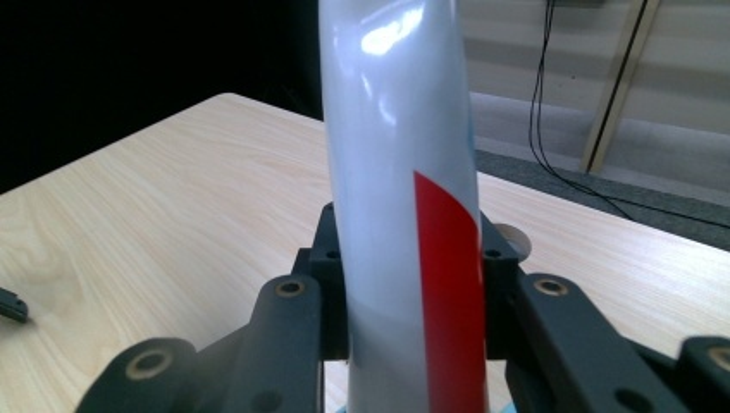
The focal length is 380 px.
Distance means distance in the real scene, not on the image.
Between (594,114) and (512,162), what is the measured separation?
0.353 m

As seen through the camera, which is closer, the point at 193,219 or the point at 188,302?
the point at 188,302

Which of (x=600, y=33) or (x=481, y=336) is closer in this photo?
(x=481, y=336)

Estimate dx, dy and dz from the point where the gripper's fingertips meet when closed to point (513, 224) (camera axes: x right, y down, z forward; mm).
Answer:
(126, 10, 226)

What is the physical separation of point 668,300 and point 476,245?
27.9 cm

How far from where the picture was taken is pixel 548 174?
144.3cm

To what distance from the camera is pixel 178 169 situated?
0.484 meters

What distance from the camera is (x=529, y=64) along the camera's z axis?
126.1 centimetres

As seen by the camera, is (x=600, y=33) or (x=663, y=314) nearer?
(x=663, y=314)

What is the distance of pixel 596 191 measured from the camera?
1.330 m

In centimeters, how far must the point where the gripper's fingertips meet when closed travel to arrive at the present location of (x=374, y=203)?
4.2

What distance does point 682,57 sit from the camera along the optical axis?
1036 mm

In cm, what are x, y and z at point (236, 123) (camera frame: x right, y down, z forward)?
(-19.3, -12.5, 56.4)

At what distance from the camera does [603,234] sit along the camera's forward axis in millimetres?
316

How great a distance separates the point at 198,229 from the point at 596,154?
54.60 inches

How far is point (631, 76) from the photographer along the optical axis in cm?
112.8

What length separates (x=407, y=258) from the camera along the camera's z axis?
7.0 cm

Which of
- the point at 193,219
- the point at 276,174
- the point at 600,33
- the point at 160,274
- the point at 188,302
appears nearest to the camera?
the point at 188,302

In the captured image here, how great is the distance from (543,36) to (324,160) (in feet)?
3.505

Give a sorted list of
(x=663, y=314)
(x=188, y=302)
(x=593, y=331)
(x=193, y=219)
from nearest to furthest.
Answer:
(x=593, y=331), (x=663, y=314), (x=188, y=302), (x=193, y=219)

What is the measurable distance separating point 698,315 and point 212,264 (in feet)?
1.243

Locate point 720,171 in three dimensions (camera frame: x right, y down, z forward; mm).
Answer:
(1113, -109, 1163)

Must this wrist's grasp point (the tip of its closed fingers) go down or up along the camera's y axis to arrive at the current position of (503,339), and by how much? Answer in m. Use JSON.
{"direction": "down", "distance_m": 0.022}

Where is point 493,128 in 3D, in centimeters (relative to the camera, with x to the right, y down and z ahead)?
(51.7, -31.3, 150.0)

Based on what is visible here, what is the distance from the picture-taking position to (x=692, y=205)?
4.034 ft

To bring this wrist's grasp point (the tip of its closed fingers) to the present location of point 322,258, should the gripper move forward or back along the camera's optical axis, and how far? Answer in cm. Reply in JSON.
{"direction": "back", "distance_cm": 3.1}
